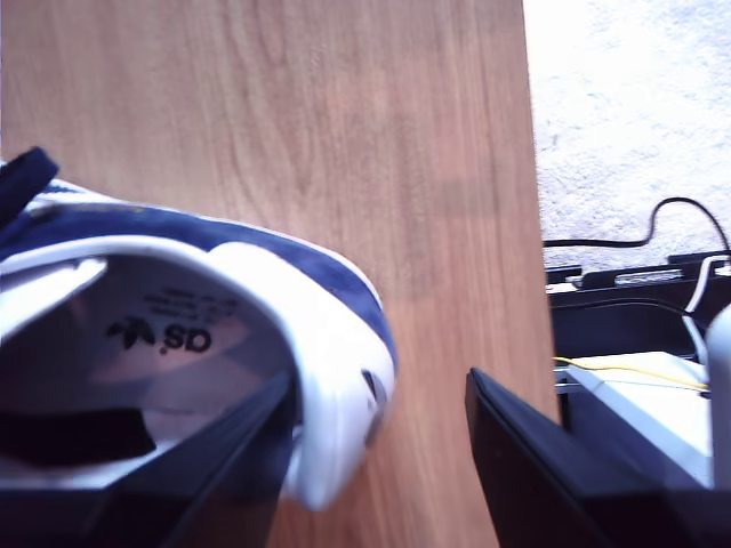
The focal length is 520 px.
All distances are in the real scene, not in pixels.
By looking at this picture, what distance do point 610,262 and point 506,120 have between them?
39.01 inches

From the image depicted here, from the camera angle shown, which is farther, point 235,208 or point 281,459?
point 235,208

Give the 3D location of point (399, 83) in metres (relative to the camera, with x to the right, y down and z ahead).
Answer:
(0.011, -0.077, 0.209)

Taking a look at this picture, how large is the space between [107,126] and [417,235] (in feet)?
0.436

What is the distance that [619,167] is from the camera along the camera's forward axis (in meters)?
1.067

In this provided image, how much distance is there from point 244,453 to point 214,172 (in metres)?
0.147

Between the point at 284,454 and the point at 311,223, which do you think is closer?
the point at 284,454

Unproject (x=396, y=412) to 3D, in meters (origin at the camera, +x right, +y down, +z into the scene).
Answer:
(0.010, 0.059, 0.220)

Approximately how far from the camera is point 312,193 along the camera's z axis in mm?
213

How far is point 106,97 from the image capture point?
0.690 ft

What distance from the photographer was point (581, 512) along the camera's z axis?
74 millimetres

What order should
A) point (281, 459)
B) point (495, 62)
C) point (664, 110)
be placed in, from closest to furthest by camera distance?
point (281, 459)
point (495, 62)
point (664, 110)

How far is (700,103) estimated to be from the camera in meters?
1.049

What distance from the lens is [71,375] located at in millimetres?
175

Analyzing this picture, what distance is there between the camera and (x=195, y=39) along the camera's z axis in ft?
0.685

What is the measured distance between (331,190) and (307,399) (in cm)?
11.1

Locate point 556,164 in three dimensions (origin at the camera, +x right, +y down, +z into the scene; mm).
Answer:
(381, -226, 1076)

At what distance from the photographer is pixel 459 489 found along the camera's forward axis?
0.729 ft

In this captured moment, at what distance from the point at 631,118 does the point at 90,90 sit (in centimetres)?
108.5

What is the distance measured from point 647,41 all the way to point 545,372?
42.42 inches

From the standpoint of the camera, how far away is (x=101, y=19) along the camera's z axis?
20.8 cm

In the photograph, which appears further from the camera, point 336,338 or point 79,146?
point 79,146

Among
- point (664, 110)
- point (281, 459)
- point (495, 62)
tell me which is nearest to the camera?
point (281, 459)
